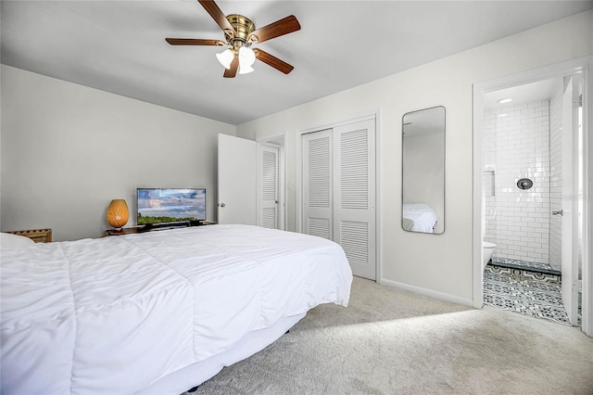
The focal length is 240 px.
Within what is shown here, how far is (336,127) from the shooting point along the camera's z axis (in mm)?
3605

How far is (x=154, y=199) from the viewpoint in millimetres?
3686

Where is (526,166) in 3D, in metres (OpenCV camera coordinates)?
(3.57, -0.48, 3.80)

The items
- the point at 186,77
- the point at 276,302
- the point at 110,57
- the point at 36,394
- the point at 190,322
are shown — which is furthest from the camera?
the point at 186,77

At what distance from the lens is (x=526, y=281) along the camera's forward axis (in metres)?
3.15

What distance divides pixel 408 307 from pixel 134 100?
4537 millimetres

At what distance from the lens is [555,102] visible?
3.38 metres

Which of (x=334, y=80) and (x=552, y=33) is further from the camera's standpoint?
(x=334, y=80)

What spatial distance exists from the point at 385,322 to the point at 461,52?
275 cm

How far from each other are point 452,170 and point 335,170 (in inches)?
59.3

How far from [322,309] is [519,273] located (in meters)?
3.10

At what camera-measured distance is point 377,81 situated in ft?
10.2

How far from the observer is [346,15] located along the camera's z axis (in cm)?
198

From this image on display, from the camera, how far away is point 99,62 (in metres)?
2.66

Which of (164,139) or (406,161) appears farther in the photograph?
(164,139)

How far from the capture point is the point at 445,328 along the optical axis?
6.68ft

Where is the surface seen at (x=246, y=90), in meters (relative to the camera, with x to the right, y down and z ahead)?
(-0.70, -1.49, 3.41)

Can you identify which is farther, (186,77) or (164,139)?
(164,139)

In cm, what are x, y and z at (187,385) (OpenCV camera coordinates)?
(-53, 92, 120)

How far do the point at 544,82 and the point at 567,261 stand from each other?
229 cm

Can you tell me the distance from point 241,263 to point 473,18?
2.64m

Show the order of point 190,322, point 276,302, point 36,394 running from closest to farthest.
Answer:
point 36,394 < point 190,322 < point 276,302

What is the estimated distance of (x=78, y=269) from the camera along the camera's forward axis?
1.26m
